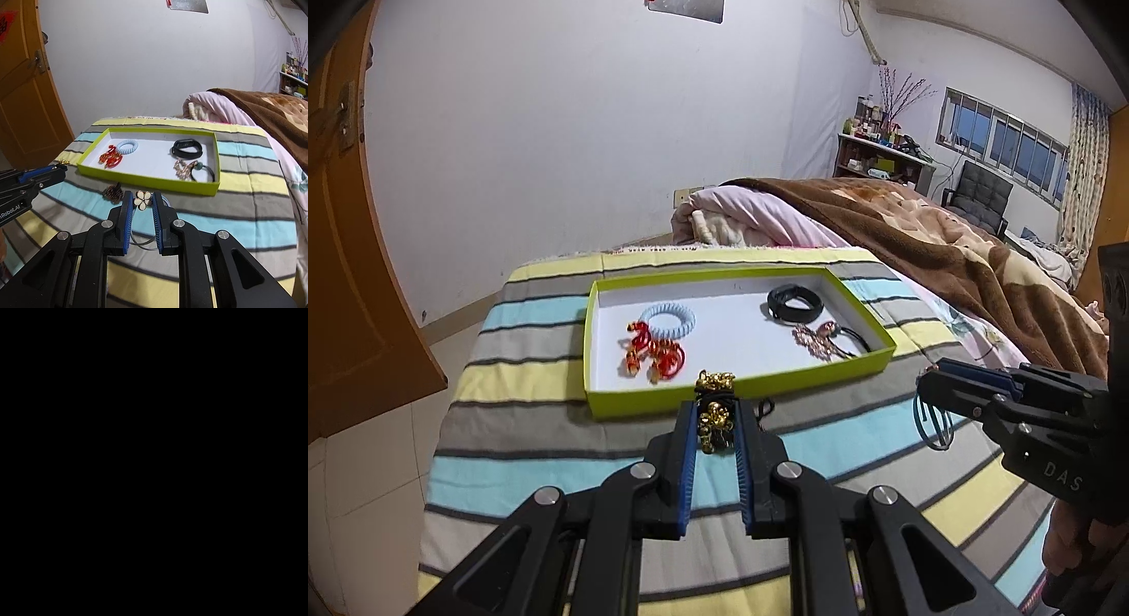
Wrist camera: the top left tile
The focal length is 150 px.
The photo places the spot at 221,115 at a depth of 54.2 centimetres.
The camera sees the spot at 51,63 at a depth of 87.3 centimetres.
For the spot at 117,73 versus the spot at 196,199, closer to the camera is the spot at 196,199.
